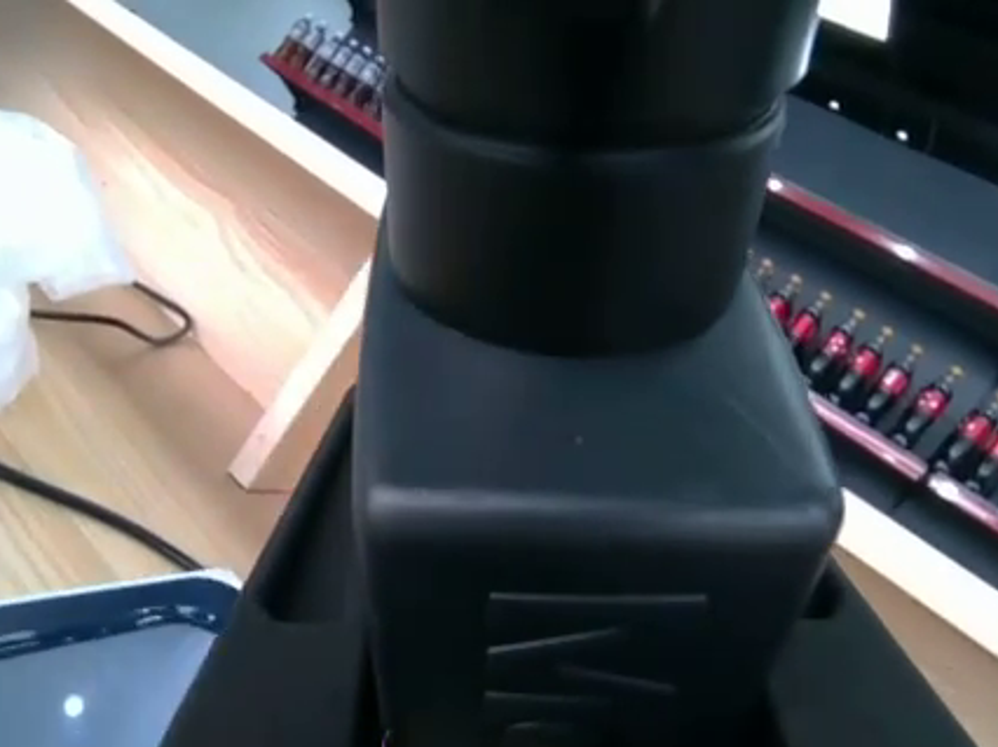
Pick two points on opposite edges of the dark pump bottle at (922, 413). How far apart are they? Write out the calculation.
Real span ≈ 20.9 cm
Edge pixels: (900, 446), (957, 365)
Span in pixels = √((957 − 900)² + (446 − 365)²) = 99 px
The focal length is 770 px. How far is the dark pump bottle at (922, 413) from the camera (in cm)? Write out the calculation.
Distance = focal length × real span ÷ span in pixels = 770 × 20.9 ÷ 99 = 162.6 cm
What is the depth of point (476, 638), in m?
0.064
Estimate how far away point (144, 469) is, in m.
0.331
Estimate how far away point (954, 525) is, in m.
1.508
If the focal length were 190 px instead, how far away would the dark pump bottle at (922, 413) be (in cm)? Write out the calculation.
Distance = focal length × real span ÷ span in pixels = 190 × 20.9 ÷ 99 = 40.1 cm
